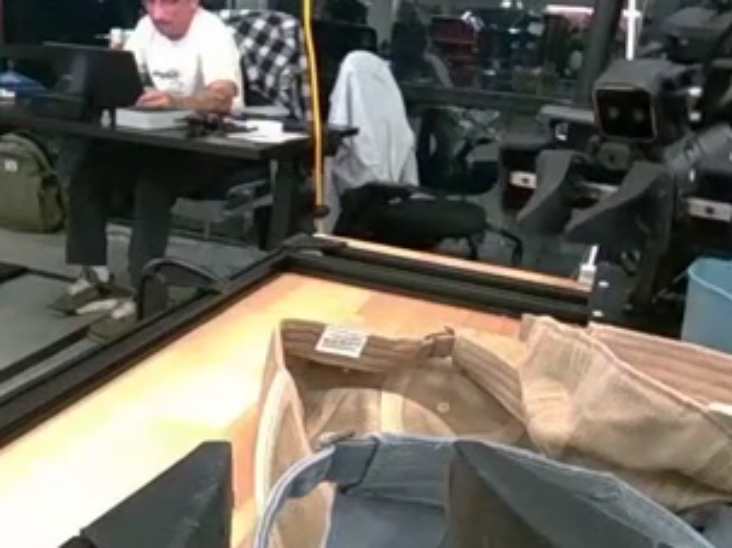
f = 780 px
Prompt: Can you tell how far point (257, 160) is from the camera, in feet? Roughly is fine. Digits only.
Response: 7

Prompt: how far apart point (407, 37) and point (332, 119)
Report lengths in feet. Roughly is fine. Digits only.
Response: 3

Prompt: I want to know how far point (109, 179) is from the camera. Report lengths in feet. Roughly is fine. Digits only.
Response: 9

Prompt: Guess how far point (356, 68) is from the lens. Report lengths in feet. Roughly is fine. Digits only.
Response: 10

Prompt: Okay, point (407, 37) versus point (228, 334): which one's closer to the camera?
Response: point (228, 334)

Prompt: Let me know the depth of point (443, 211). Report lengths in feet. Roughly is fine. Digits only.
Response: 11

